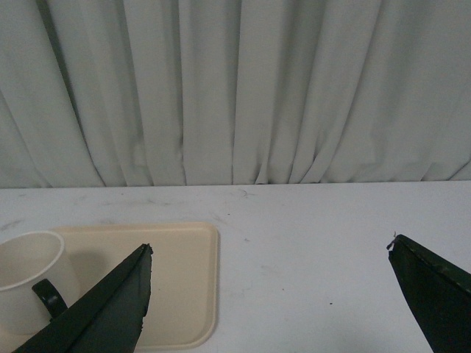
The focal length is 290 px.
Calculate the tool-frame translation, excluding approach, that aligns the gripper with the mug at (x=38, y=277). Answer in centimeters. left: 22.1 centimeters / down: 17.8 centimeters
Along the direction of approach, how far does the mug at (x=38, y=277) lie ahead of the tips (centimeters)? 14.1 centimeters
